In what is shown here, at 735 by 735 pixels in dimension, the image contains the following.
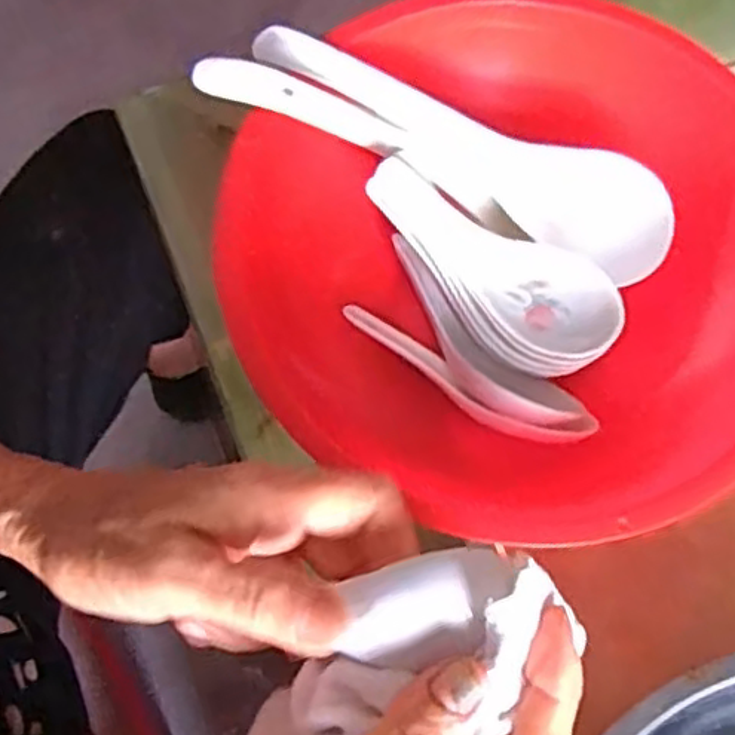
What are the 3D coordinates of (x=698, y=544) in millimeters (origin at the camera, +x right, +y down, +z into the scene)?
(159, 86, 427)

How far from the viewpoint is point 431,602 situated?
249mm

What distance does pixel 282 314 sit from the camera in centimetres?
40.2

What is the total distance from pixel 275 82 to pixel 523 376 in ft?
0.56

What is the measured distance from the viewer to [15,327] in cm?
51.4

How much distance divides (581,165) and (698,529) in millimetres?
182

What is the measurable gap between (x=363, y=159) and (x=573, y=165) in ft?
0.32

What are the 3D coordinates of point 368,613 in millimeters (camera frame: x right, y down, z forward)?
(0, 72, 251)

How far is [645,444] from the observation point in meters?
0.39

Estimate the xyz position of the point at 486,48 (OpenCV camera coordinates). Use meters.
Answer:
(0.054, -0.146, 0.426)

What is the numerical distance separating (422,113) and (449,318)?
9.2 cm

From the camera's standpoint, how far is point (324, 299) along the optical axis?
1.350ft

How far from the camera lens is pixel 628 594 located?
416 mm

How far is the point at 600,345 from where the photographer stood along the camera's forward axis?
0.40 m

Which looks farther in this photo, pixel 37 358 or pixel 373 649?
pixel 37 358

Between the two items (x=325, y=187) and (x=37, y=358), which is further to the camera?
(x=37, y=358)

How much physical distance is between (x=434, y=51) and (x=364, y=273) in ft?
0.35

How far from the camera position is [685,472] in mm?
368

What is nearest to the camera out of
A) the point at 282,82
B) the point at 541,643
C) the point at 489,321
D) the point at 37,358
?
the point at 541,643

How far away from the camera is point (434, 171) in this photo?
1.358 feet

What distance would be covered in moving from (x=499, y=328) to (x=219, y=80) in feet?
0.54

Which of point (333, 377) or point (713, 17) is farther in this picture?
point (713, 17)

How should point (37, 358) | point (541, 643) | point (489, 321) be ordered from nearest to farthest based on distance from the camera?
1. point (541, 643)
2. point (489, 321)
3. point (37, 358)
